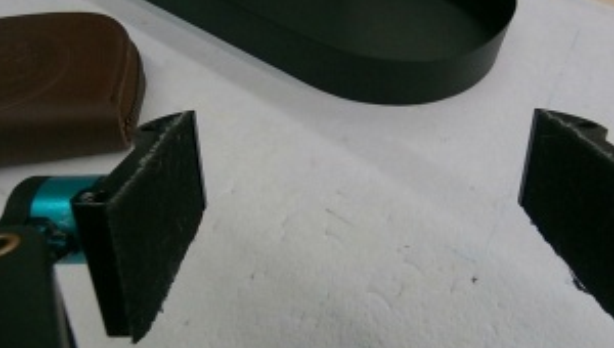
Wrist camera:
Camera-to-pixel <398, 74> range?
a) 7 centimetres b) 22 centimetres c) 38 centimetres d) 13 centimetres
b
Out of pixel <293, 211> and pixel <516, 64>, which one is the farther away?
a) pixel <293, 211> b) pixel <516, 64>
b
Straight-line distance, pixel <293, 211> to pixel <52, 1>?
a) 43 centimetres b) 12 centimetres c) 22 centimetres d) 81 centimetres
c
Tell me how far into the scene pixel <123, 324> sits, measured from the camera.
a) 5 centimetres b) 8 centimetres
b
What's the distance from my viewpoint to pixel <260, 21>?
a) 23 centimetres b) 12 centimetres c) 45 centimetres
a
